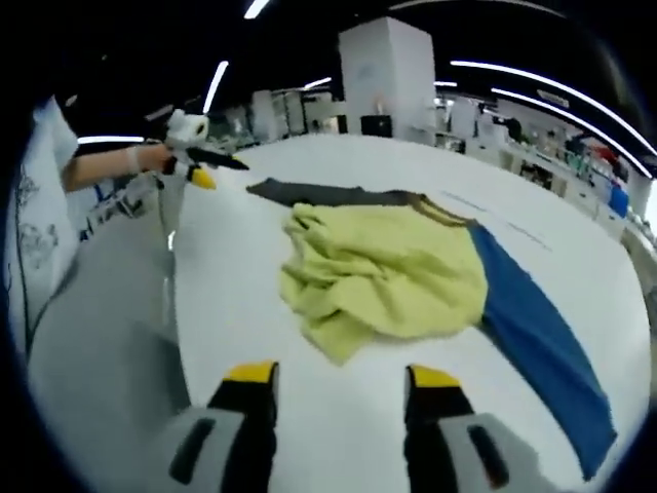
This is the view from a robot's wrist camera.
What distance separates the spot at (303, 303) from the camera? Roughly 9.0 in.
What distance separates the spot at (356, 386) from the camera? Roughly 6.1 in.
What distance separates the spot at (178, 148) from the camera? Roughly 10.8 in.
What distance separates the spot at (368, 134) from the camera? Roughly 90.1 in.
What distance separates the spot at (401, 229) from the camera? Roughly 11.7 in.
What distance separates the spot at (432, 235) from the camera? Roughly 11.0 in.
